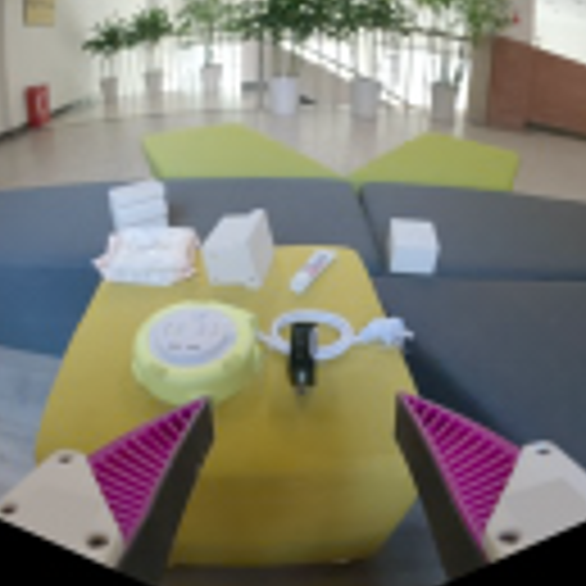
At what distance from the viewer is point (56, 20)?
4111mm

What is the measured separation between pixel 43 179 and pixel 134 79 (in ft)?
13.013

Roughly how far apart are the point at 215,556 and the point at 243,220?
1.725 ft

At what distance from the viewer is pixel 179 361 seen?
0.396 metres

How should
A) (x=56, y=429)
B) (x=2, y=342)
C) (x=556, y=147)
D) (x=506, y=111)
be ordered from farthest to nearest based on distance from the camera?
(x=506, y=111) > (x=556, y=147) > (x=2, y=342) > (x=56, y=429)

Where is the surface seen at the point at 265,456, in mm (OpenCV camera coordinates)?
(-26, 157, 358)

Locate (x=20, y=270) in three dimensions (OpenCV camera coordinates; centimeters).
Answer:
(-62.6, -3.4, 75.5)

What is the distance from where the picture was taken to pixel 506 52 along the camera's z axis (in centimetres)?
366.2

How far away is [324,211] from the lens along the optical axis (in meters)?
0.917

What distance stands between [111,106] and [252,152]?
17.198 ft

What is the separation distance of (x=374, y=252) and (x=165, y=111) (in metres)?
4.965

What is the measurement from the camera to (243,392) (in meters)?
0.418

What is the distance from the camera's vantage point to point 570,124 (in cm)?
425.2

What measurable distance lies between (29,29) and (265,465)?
613.7 centimetres

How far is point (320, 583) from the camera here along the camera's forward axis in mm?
533

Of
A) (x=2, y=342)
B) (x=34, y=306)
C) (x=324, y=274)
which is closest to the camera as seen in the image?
(x=324, y=274)

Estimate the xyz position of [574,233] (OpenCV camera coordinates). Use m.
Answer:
(0.742, -0.133, 0.844)

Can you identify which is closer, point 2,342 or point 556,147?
point 2,342

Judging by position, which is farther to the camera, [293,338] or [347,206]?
[347,206]

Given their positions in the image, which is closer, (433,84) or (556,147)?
(556,147)

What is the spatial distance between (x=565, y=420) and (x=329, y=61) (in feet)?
16.592

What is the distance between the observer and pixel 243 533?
42.5 cm

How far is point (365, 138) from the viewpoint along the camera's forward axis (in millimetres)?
3369
